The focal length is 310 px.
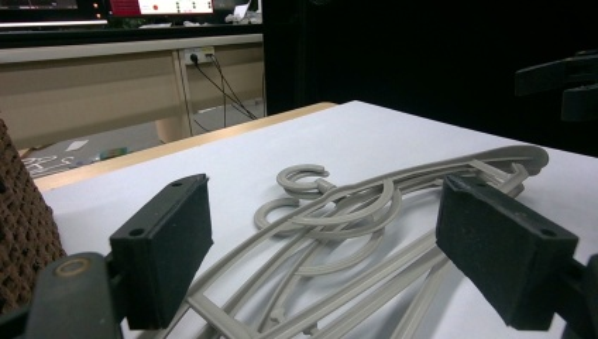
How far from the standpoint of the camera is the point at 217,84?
67.92 inches

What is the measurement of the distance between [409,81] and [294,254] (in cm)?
99.7

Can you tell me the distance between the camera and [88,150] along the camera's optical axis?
2003 mm

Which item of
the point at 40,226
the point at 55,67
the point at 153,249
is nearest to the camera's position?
the point at 153,249

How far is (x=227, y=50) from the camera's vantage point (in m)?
1.677

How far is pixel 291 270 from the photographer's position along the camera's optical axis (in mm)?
248

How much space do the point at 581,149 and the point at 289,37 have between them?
45.45 inches

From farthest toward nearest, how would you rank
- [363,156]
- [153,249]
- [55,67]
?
1. [55,67]
2. [363,156]
3. [153,249]

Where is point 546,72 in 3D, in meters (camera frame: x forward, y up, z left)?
(0.282, 0.090, -0.230)

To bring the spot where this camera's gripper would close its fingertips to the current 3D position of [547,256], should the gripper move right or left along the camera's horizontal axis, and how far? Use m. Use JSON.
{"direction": "right", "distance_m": 0.044}

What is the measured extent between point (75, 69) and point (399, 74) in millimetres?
1363

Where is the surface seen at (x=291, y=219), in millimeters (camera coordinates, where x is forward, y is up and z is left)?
(301, -49, 8)

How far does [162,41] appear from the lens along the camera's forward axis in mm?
1389

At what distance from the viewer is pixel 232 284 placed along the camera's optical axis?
249 mm

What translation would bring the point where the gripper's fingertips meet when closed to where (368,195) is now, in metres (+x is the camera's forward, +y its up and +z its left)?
(0.198, -0.019, -0.061)

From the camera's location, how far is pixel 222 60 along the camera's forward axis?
66.22 inches

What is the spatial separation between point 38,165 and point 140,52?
1.042 m

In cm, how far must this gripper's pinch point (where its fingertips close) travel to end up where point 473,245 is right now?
5.0

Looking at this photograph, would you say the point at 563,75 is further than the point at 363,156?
No

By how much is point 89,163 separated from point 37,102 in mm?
613

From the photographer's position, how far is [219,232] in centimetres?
30.7

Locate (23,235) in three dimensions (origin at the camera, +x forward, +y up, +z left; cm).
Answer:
(18.1, -3.9, 16.5)

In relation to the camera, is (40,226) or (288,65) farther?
(288,65)

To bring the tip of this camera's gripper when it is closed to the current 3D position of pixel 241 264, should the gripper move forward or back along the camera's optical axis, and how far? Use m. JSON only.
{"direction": "forward", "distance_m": 0.155}

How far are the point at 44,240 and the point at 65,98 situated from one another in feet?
4.737

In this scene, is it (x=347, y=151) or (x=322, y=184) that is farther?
(x=347, y=151)

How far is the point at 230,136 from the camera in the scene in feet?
1.907
